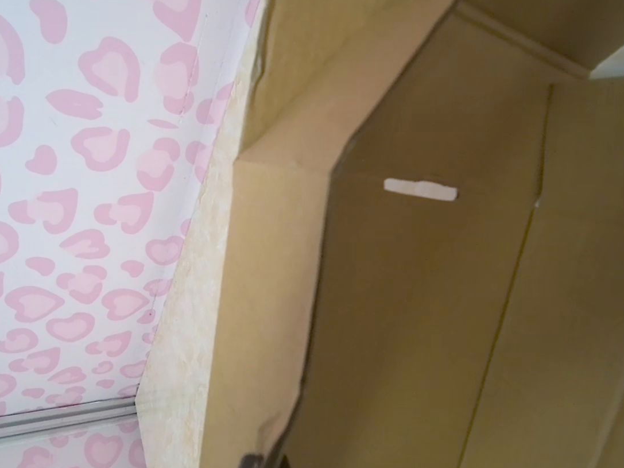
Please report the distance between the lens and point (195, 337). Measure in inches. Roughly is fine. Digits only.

19

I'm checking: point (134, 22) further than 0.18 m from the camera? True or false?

True

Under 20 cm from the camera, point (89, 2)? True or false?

False

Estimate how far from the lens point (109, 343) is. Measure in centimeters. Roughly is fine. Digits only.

64

